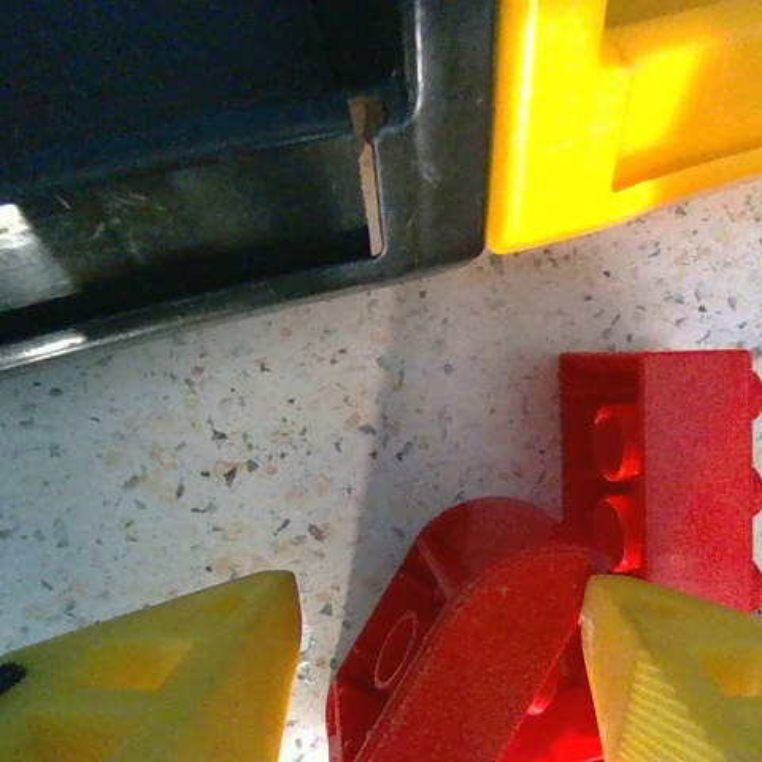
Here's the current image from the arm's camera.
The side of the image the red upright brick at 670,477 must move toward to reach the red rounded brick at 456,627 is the left.
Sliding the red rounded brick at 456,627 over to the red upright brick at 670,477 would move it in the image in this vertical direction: up.
